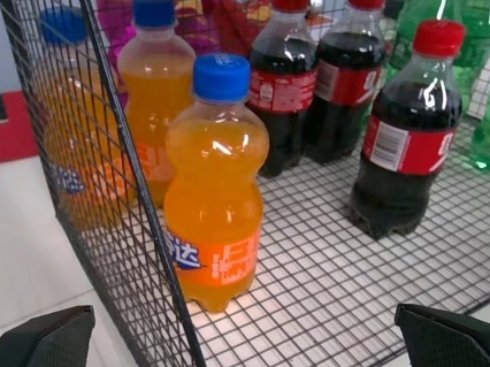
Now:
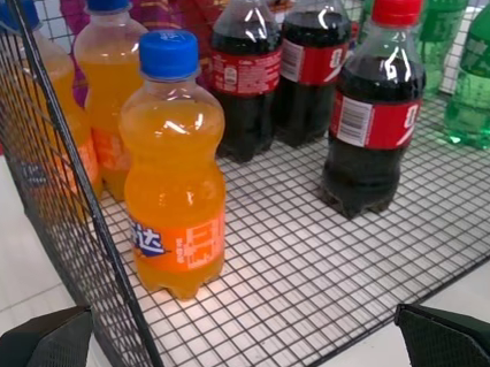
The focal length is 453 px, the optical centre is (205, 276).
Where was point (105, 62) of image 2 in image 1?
[147, 76]
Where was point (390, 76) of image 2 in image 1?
[428, 105]
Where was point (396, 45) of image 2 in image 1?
[435, 75]
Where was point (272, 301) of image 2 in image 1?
[299, 319]
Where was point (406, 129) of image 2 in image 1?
[439, 156]
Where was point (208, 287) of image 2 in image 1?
[237, 301]
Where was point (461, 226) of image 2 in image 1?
[487, 252]
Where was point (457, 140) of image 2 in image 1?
[483, 166]
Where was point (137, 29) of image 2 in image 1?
[182, 46]
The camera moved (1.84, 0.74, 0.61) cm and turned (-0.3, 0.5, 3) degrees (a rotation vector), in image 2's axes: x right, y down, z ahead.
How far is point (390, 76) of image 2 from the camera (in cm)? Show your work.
In image 1: (428, 105)
Lens distortion: small
With the camera's turn undone = (428, 105) rotated by (0.3, -0.5, -3) degrees = (414, 92)
Shift in x = 414 - 390 = 24 px
Pixels from centre = 414 - 205 = 209 px
Depth = (focal length * move right - pixels from centre * move ahead) / shift = (453 * 1.84 - 209 * 0.61) / 24 = (833.52 - 127.49) / 24 = 706.03 / 24 = 29.4 cm
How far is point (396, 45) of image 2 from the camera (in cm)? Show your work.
In image 1: (435, 75)
Lens distortion: too large to triangulate
Estimated depth: about 28.8 cm
